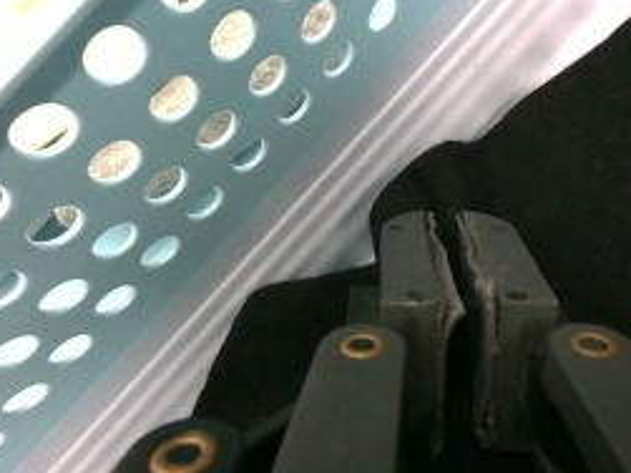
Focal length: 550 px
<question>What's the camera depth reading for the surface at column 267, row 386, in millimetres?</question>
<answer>104 mm.</answer>
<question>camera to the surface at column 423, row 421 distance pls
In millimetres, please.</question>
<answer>77 mm.</answer>
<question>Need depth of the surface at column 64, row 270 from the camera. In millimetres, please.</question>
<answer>111 mm.</answer>
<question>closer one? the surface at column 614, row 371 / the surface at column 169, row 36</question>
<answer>The surface at column 614, row 371.</answer>
